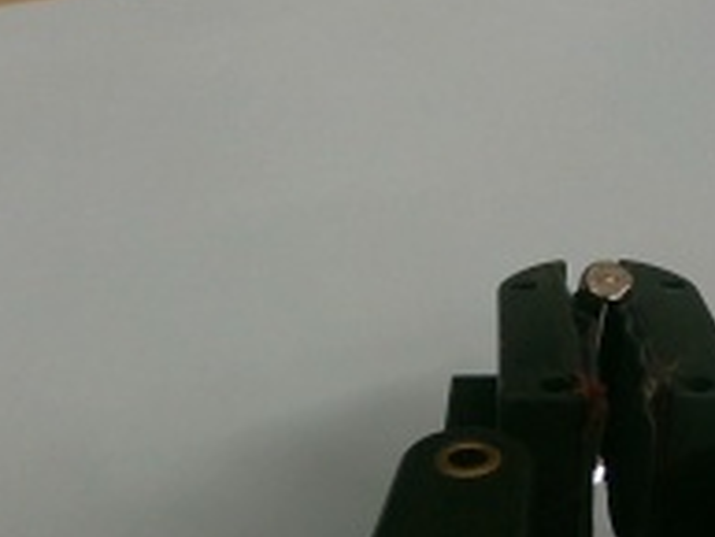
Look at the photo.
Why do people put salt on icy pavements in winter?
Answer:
Salt lowers the freezing point of water, which helps the ice melt and makes the pavement less slippery.
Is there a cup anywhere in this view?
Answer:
No, there's no cup.
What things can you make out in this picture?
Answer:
A dark gripper with a round metal piece and a brass-coloured ring, in front of a plain grey surface.
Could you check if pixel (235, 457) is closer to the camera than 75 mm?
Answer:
no
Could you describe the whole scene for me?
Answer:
A plain, pale grey surface fills most of the view, with a soft shadow toward the bottom. In the lower right corner are the dark jaws of a gripper, with a round, shiny metal piece at the top of the gap between them. The image is slightly blurry, and a bit of tan shows at the top left corner.
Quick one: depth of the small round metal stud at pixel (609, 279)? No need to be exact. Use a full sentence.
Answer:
Measured from the camera, the small round metal stud at pixel (609, 279) is 103 mm away.
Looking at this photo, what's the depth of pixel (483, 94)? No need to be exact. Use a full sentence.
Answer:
The image puts pixel (483, 94) at a depth of 213 mm.
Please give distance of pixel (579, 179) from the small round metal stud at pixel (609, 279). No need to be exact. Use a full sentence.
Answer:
The estimated distance from the small round metal stud at pixel (609, 279) to pixel (579, 179) is 94 mm.
